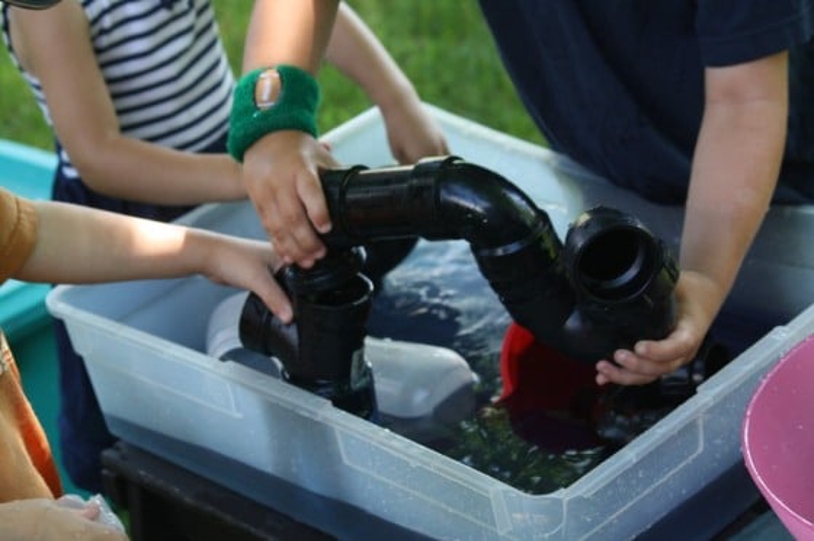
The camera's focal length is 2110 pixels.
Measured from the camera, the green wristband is 156 centimeters away.
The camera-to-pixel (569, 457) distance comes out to 154 centimeters.
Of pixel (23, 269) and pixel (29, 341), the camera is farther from pixel (29, 341).
